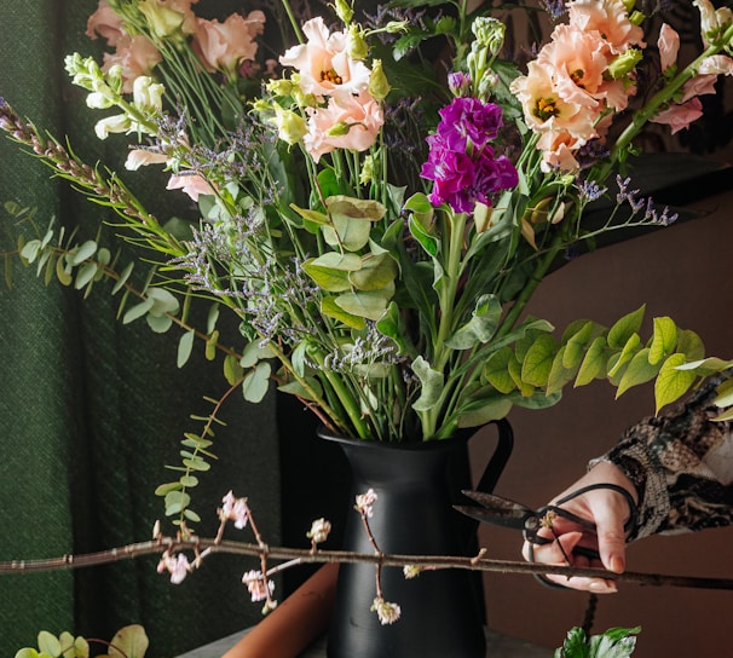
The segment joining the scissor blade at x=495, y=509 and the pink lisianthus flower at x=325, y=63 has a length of 405 mm.
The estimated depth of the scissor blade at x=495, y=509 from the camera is 1181 mm.
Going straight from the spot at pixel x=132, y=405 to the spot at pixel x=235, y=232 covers 416 mm.
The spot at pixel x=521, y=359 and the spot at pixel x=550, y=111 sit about 213 mm from each other.
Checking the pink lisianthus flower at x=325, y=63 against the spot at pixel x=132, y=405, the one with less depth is the pink lisianthus flower at x=325, y=63.
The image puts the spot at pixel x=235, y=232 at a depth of 1141 mm.
